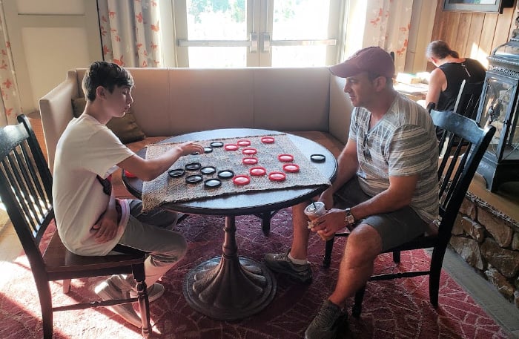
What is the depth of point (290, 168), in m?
1.61
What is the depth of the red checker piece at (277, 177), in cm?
153.5
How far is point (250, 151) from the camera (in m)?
1.81
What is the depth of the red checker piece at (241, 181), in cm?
150.4
